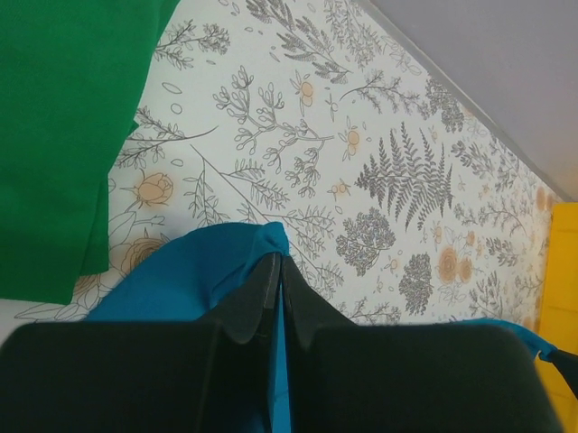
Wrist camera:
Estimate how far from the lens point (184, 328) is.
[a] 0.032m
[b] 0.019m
a

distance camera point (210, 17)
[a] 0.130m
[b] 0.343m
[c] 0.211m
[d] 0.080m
c

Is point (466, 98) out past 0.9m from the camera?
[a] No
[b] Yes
a

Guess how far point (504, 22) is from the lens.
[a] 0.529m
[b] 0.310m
b

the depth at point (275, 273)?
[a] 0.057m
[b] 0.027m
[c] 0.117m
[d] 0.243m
c

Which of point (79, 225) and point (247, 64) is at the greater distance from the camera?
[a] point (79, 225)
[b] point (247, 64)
b

